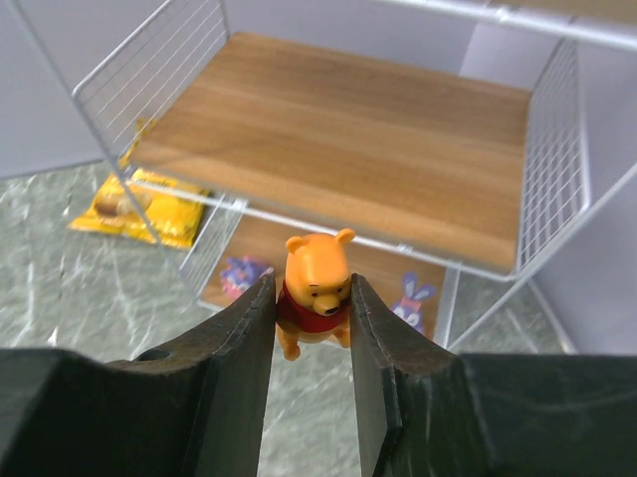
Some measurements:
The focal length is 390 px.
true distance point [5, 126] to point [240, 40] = 16.0 in.
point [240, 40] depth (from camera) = 15.2 in.
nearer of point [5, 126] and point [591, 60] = Point [591, 60].
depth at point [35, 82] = 20.1 in.
